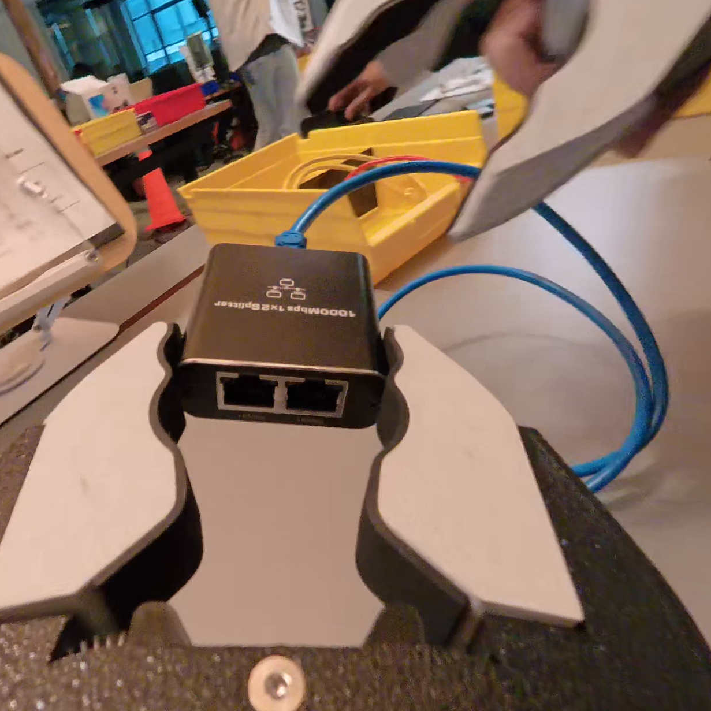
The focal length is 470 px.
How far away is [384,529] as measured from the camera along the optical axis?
0.071 m

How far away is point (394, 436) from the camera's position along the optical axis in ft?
0.324

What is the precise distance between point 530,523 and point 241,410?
6.9cm

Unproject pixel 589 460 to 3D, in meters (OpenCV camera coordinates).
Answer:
(0.117, 0.055, 0.263)

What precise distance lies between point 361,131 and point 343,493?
0.488 metres

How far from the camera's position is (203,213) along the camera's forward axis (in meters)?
0.552

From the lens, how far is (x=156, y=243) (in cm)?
324.7

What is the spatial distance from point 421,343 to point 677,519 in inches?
7.17

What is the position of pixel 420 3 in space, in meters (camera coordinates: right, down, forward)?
(0.018, -0.110, 0.155)

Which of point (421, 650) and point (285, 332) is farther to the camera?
point (285, 332)

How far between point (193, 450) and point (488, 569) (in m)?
0.286

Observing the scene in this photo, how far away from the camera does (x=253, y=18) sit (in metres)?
1.898

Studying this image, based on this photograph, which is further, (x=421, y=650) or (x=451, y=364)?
(x=451, y=364)

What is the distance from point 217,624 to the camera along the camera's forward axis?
21.2cm

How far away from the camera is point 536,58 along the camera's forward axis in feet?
0.660

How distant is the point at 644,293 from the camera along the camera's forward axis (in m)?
0.375
